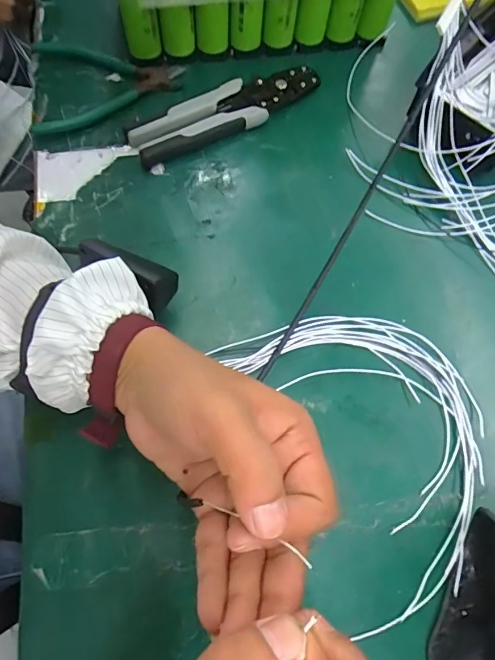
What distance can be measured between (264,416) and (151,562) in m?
0.149

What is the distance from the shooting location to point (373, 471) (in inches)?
12.11

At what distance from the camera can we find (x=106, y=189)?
37.8cm

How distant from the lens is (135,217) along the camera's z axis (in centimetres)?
37.2

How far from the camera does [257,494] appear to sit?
0.560ft

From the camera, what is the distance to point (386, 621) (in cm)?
27.2

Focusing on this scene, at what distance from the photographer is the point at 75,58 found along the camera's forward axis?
0.409 m

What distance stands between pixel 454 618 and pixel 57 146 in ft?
1.547

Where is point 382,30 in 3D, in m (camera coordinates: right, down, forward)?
(0.145, -0.321, 0.467)

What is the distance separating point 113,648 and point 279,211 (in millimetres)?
343

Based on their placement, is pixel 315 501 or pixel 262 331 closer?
pixel 315 501

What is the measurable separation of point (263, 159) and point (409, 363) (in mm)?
225

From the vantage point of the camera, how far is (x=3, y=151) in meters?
0.576

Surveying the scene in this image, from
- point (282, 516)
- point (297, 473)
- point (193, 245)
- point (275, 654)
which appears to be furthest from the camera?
point (193, 245)

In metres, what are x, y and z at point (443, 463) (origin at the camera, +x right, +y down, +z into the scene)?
(0.140, 0.095, 0.310)

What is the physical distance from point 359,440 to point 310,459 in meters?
0.129

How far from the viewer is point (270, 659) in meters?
0.146

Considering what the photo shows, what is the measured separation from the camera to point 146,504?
0.953 feet

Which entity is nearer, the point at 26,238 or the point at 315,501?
the point at 315,501

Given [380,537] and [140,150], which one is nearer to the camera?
[380,537]

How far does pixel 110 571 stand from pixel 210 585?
0.397ft

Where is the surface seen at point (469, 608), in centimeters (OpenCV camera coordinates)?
(14.0, 17.5, 27.3)

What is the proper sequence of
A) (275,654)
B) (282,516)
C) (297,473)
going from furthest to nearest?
(297,473) > (282,516) > (275,654)
